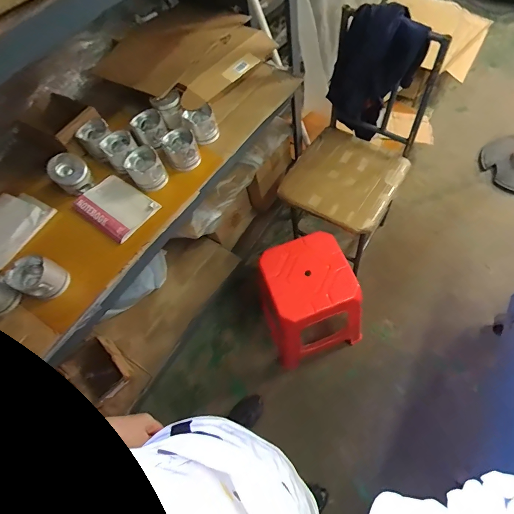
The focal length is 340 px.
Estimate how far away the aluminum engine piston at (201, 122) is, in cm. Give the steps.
Endpoints: (195, 109), (212, 143)
True size: about 11.5 cm
Size in the image = sqrt((212 - 195)^2 + (143 - 109)^2) = 38 px
Distance = focal length * true size / size in the image = 340 * 11.5 / 38 = 102.9 cm
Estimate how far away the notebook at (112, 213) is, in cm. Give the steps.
Endpoints: (91, 187), (141, 226)
True size: about 17.4 cm
Size in the image = sqrt((141 - 91)^2 + (226 - 187)^2) = 63 px
Distance = focal length * true size / size in the image = 340 * 17.4 / 63 = 93.9 cm
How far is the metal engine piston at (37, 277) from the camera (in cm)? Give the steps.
Endpoints: (13, 263), (63, 292)
True size: about 14.0 cm
Size in the image = sqrt((63 - 13)^2 + (292 - 263)^2) = 58 px
Distance = focal length * true size / size in the image = 340 * 14.0 / 58 = 82.1 cm
